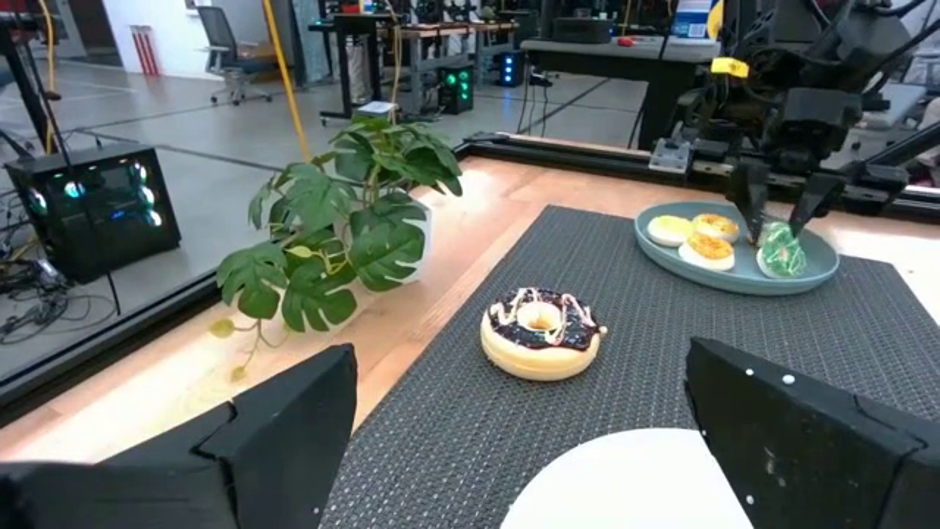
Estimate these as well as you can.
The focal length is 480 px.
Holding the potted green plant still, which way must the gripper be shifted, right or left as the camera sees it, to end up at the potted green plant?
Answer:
Left.
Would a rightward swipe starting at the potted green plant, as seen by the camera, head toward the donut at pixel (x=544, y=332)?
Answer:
Yes.
